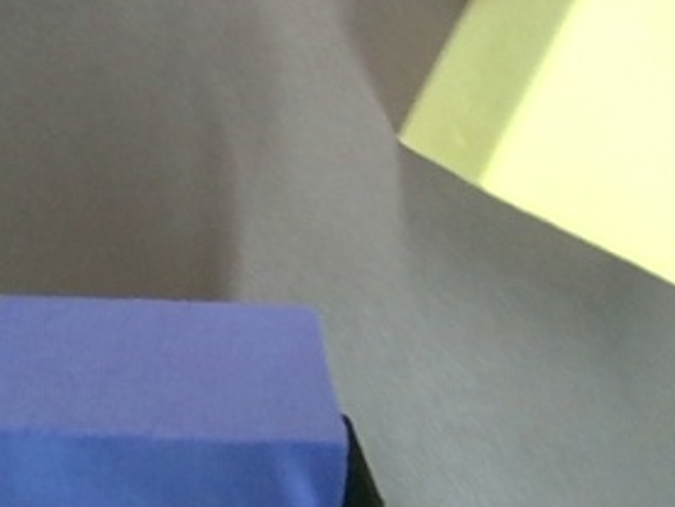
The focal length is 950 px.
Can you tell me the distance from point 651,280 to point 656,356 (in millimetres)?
19

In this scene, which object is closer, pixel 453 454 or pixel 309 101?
pixel 309 101

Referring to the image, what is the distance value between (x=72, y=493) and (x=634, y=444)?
162mm

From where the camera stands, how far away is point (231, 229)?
0.216 meters

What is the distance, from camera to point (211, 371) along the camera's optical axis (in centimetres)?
14.5

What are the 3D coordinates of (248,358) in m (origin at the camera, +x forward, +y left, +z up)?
(0.151, 0.014, -0.016)

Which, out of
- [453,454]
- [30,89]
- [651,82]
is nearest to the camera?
[651,82]

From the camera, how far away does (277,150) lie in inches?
8.40

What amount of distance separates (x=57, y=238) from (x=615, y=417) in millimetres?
139

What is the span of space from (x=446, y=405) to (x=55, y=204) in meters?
0.103

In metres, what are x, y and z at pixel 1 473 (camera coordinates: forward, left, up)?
(0.121, 0.043, -0.028)

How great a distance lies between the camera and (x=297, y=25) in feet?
0.680

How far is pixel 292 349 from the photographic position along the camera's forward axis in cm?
15.7

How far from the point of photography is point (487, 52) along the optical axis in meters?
0.187

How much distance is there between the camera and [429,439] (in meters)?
0.237

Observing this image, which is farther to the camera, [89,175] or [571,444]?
[571,444]

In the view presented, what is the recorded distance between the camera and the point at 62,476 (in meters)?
0.122

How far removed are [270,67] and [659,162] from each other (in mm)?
84

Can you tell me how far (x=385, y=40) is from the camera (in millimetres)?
212

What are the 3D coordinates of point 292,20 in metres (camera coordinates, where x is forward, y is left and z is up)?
(0.207, 0.010, 0.051)

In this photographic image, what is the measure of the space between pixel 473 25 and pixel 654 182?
56 millimetres

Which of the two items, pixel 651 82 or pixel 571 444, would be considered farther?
pixel 571 444

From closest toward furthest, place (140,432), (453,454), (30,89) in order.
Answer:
(140,432) < (30,89) < (453,454)
